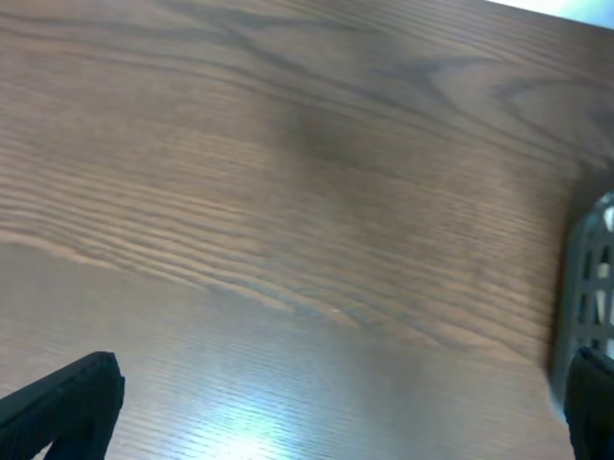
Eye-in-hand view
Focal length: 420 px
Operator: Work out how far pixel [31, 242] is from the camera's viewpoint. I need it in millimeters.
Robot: 381 mm
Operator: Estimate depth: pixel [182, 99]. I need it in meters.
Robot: 0.41 m
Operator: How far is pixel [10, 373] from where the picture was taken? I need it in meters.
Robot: 0.36 m
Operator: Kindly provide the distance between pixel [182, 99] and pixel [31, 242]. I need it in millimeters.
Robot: 192 mm
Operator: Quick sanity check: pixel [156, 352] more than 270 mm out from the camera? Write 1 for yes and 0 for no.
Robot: 1
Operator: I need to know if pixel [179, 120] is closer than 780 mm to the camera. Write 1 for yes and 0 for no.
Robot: 1
